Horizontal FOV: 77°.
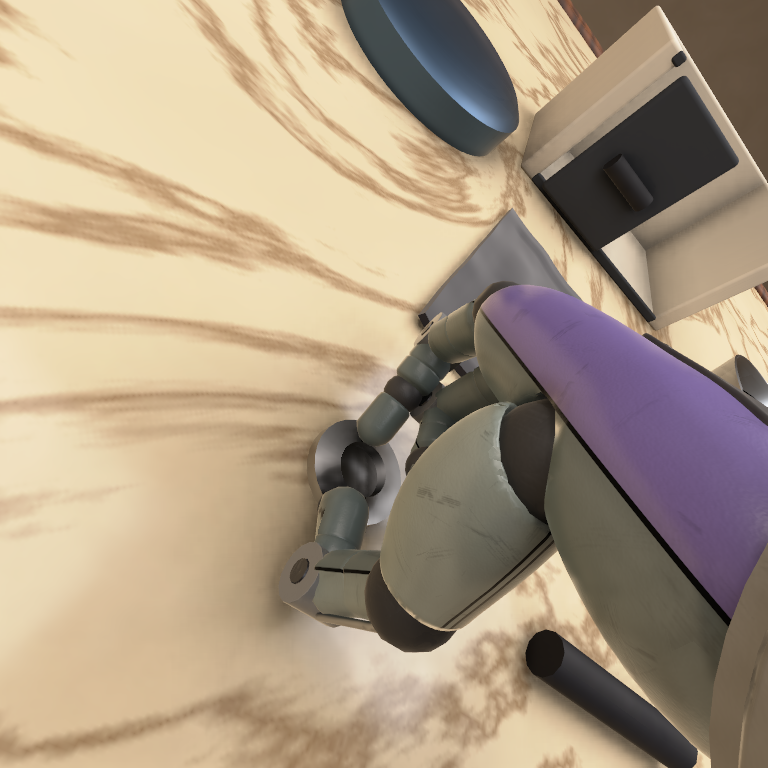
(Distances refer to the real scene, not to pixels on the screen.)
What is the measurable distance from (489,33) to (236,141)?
0.46 metres

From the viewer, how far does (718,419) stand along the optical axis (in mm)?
64

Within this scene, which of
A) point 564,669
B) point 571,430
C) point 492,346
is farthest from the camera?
point 564,669

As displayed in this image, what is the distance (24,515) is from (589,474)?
12.0 centimetres

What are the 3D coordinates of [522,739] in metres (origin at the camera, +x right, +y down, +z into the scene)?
(0.051, 0.131, 0.178)

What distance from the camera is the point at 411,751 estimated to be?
14.8 centimetres

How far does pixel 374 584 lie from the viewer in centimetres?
10.5

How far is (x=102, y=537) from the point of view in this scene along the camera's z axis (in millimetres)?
118

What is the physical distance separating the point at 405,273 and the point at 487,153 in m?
0.19

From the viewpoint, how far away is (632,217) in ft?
1.36

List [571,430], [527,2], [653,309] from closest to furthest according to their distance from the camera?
1. [571,430]
2. [653,309]
3. [527,2]

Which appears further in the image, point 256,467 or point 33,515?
point 256,467

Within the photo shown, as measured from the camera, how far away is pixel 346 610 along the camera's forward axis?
0.12m

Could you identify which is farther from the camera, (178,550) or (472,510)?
(178,550)

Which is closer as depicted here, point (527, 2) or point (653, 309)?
point (653, 309)

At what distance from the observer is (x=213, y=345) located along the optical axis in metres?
0.16

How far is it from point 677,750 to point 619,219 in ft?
1.23

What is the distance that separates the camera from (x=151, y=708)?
11.2 cm

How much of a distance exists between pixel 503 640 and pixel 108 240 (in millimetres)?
201

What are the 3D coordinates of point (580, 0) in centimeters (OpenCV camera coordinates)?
(129.3, -252.4, 318.7)

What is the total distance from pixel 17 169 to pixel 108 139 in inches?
1.33

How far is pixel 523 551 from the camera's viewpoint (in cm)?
8.3

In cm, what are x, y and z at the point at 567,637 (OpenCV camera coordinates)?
(8.2, 11.4, 21.7)
